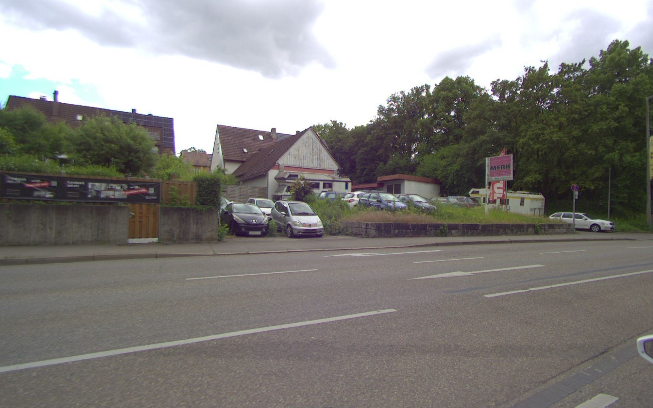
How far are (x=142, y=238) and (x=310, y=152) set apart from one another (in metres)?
22.6

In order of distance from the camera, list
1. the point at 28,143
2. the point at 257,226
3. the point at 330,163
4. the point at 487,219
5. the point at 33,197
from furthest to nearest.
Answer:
the point at 330,163 > the point at 28,143 > the point at 487,219 > the point at 257,226 > the point at 33,197

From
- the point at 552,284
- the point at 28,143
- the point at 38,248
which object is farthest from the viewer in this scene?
the point at 28,143

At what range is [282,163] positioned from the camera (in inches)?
1233

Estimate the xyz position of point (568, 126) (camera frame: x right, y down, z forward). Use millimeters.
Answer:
(22330, -7124, 31190)

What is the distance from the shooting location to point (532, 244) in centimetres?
1418

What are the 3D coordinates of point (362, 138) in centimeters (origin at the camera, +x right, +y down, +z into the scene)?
(606, -1198, 6144)

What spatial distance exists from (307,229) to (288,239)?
2.38m

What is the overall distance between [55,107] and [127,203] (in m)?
37.0

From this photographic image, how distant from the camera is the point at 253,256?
9.45 meters

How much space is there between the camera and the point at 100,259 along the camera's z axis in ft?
26.8

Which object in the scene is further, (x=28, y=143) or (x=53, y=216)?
(x=28, y=143)

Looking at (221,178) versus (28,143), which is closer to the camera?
(221,178)

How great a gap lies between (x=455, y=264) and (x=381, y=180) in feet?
113

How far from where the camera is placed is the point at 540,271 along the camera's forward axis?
8.03 m

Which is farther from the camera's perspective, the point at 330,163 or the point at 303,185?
the point at 330,163

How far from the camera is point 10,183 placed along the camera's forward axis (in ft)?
32.7

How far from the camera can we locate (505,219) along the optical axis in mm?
20047

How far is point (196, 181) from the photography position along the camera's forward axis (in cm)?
1260

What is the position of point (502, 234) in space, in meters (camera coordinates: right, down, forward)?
(9.16, 1.43, 17.67)

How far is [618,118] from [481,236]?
25.7 meters

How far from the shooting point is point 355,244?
12673mm

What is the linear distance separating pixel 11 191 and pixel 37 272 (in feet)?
17.5
